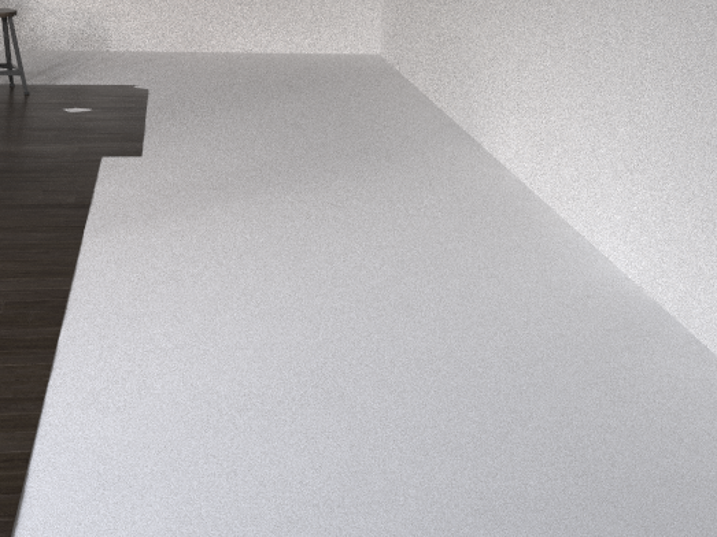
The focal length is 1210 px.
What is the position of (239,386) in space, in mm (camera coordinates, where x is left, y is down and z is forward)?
(337, 331, 3515)

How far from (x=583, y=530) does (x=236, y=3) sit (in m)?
7.34

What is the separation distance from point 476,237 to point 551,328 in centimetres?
101

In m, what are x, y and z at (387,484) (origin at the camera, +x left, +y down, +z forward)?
(-0.07, 0.51, 3.01)

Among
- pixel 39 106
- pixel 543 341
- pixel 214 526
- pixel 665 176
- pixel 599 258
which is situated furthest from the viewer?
pixel 39 106

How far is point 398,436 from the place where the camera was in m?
3.25

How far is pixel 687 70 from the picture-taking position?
3.95 meters

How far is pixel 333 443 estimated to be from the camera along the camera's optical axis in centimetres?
320

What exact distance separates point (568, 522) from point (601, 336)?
1.21 meters

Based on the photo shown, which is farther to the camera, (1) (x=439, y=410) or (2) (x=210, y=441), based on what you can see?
(1) (x=439, y=410)

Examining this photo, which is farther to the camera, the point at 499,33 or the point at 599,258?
the point at 499,33

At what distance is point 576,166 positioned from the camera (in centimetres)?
508

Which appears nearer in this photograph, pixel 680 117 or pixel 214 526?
pixel 214 526

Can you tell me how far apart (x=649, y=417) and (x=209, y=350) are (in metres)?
1.32

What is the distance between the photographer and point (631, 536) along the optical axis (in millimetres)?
2810

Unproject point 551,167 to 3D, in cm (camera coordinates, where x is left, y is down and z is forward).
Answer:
(-87, -45, 542)

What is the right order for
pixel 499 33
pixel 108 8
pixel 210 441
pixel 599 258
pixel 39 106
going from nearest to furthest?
1. pixel 210 441
2. pixel 599 258
3. pixel 499 33
4. pixel 39 106
5. pixel 108 8

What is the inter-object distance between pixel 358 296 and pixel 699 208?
3.91ft

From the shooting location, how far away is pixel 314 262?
4602mm

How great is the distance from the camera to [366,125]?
7049 millimetres

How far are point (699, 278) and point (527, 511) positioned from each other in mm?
1361

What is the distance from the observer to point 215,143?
21.2 ft

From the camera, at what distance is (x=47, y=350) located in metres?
3.72
